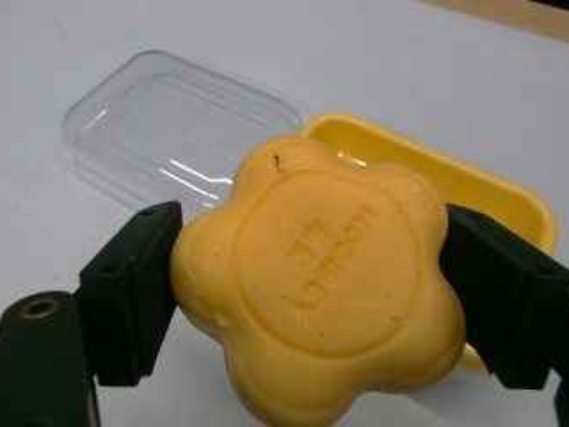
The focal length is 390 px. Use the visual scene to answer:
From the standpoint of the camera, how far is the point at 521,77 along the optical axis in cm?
28.5

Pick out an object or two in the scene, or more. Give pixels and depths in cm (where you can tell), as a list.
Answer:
- yellow soap dish (466, 182): 19.4 cm
- flower-shaped orange soap (315, 285): 7.1 cm
- clear lid (176, 134)

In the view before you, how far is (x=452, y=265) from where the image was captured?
0.287ft

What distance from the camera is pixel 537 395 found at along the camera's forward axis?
173mm

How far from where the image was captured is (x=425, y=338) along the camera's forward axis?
0.070 meters

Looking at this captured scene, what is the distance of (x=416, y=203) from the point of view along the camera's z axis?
7.9 cm

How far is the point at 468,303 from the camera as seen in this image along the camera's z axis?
82 millimetres

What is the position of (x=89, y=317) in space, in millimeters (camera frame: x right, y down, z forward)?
(-34, 18, 67)

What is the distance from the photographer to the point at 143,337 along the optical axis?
6.9 centimetres

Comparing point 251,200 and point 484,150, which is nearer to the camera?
point 251,200

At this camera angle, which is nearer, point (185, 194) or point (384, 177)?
point (384, 177)

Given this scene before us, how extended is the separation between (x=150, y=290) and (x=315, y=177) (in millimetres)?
39

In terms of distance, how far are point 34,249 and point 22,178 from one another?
0.172 ft

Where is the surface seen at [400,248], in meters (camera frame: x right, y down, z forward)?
(0.022, 0.006, 0.073)

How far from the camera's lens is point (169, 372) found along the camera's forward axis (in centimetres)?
17.2

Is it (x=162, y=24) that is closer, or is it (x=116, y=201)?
(x=116, y=201)

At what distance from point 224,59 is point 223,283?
0.252 metres

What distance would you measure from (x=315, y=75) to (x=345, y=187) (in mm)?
226
